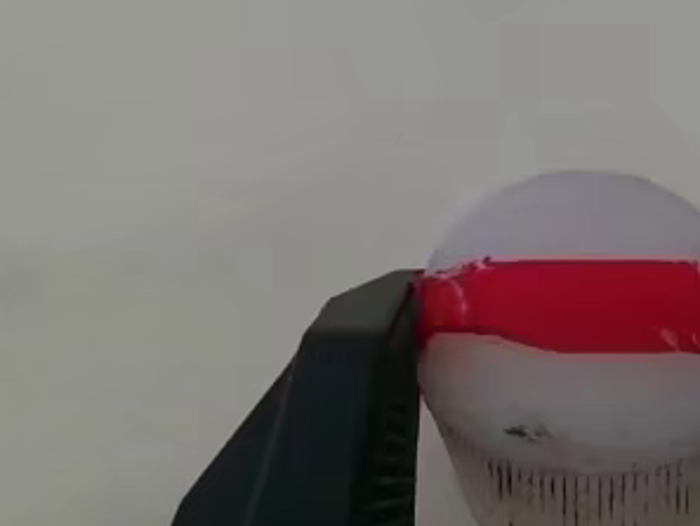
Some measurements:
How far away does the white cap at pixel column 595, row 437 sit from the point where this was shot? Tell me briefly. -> Maybe 78 millimetres.
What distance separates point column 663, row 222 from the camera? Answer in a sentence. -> It's 84 millimetres away.
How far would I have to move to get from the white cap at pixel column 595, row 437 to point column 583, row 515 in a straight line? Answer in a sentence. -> It's about 9 millimetres.
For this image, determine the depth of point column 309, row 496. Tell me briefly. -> About 66 millimetres.
